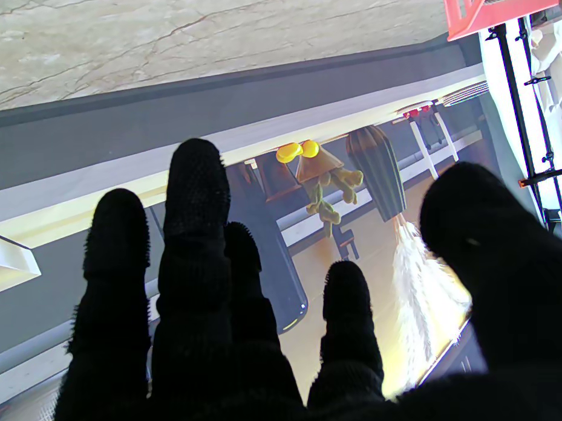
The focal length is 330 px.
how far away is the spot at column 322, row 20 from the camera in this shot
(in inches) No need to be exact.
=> Roughly 16in
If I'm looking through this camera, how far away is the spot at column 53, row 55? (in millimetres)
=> Roughly 264mm
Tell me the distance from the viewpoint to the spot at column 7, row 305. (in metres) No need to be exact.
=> Roughly 0.31m
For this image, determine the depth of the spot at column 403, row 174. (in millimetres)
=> Roughly 728mm
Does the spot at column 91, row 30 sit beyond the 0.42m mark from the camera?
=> No
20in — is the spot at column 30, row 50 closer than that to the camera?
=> Yes
